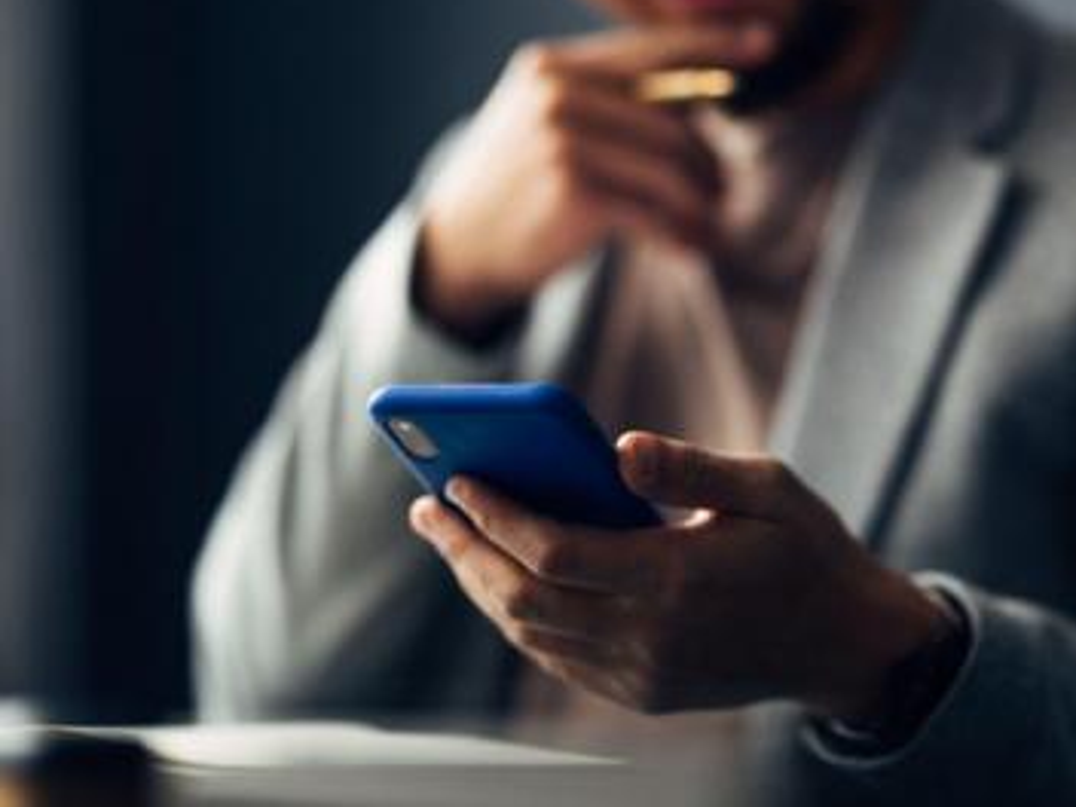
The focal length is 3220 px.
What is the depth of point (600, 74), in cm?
175.1
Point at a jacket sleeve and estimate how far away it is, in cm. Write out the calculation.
Location: (346, 518)
Endpoints: (291, 713), (438, 157)
Apparent size = sqrt((438 - 291)^2 + (713 - 157)^2) = 575 px
Actual size ≈ 31.6 cm
Depth = focal length * actual size / apparent size = 3220 * 31.6 / 575 = 177.0 cm
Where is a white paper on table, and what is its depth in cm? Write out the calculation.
Location: (331, 747)
Endpoints: (44, 729), (606, 759)
Apparent size = sqrt((606 - 44)^2 + (759 - 729)^2) = 563 px
Actual size ≈ 21.1 cm
Depth = focal length * actual size / apparent size = 3220 * 21.1 / 563 = 120.7 cm
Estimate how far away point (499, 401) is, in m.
1.144
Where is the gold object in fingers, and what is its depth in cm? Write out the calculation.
Location: (686, 87)
Endpoints: (637, 90), (738, 81)
Apparent size = sqrt((738 - 637)^2 + (90 - 81)^2) = 101 px
Actual size ≈ 5.5 cm
Depth = focal length * actual size / apparent size = 3220 * 5.5 / 101 = 175.3 cm
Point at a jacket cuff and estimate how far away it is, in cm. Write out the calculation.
Location: (961, 707)
Endpoints: (900, 777), (1010, 634)
Apparent size = sqrt((1010 - 900)^2 + (777 - 634)^2) = 180 px
Actual size ≈ 7.5 cm
Depth = focal length * actual size / apparent size = 3220 * 7.5 / 180 = 134.2 cm
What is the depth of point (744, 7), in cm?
173.9
